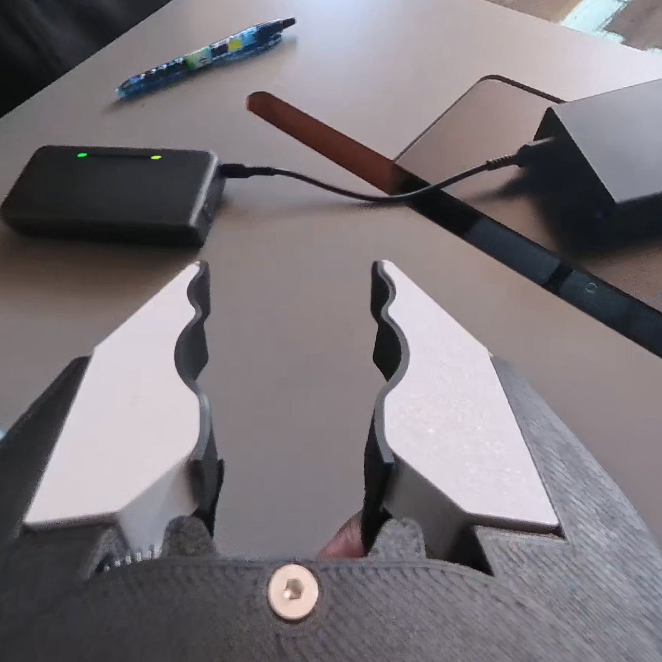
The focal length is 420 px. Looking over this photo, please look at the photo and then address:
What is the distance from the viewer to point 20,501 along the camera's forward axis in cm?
6.1

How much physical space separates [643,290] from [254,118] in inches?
9.42

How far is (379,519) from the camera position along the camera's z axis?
16.9 cm

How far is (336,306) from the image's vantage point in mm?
211

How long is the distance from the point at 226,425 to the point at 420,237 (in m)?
0.136

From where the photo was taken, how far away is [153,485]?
6.5 centimetres

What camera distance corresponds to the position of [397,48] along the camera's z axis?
28.4cm

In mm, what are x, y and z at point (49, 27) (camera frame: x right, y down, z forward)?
(-227, -243, 299)

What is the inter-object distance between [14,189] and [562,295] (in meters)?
0.308

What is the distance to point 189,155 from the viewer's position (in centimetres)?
23.0

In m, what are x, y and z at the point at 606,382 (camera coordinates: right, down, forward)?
(0.113, 0.020, 0.189)

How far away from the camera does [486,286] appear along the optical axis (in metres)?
0.210

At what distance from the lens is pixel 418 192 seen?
229 millimetres

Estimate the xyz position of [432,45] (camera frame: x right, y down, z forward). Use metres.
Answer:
(0.067, -0.197, 0.282)

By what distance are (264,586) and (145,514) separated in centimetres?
2.3

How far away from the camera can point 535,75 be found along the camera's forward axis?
262mm

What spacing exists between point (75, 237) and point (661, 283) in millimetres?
308
